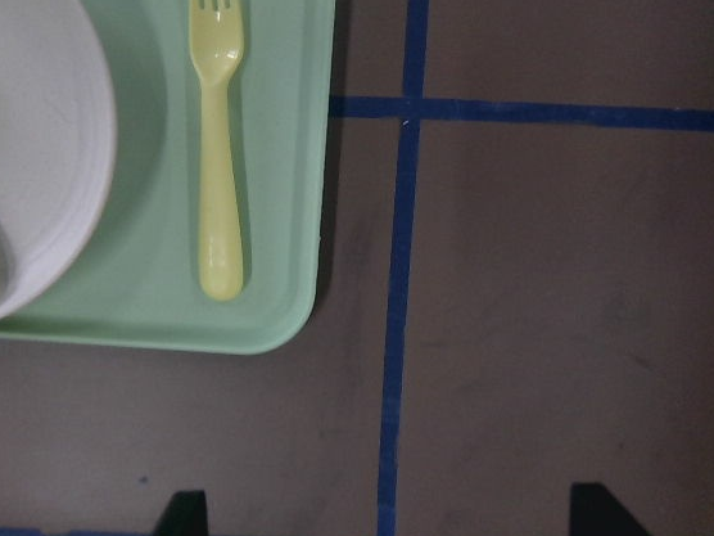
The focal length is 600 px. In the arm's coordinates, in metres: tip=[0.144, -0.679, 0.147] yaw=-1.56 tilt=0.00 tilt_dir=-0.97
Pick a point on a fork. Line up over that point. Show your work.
Fork: pixel (216, 21)
Where the gripper would land: (365, 369)
Error right in the image ~ -0.066 m
Error up in the image ~ 0.168 m
Image right, in the arm's axes = (cos(yaw), sin(yaw)) = (cos(-1.56), sin(-1.56)) = (0.011, -1.000)
Image up, in the arm's axes = (-sin(yaw), cos(yaw)) = (1.000, 0.011)
Move = error right * image right + error up * image up = -0.066 * (0.011, -1.000) + 0.168 * (1.000, 0.011) = (0.167, 0.068) m
Goal = tip + move = (0.144, -0.679) + (0.167, 0.068) = (0.311, -0.611) m
Distance to move = sqrt(0.167**2 + 0.068**2) = 0.180 m
Lined up already (within 0.02 m)? 0.180 >= 0.02, so no
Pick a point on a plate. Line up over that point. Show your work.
Plate: pixel (31, 72)
Where the gripper would land: (365, 369)
Error right in the image ~ -0.153 m
Error up in the image ~ 0.148 m
Image right, in the arm's axes = (cos(yaw), sin(yaw)) = (cos(-1.56), sin(-1.56)) = (0.011, -1.000)
Image up, in the arm's axes = (-sin(yaw), cos(yaw)) = (1.000, 0.011)
Move = error right * image right + error up * image up = -0.153 * (0.011, -1.000) + 0.148 * (1.000, 0.011) = (0.146, 0.155) m
Goal = tip + move = (0.144, -0.679) + (0.146, 0.155) = (0.290, -0.524) m
Distance to move = sqrt(0.146**2 + 0.155**2) = 0.213 m
Lined up already (within 0.02 m)? 0.213 >= 0.02, so no
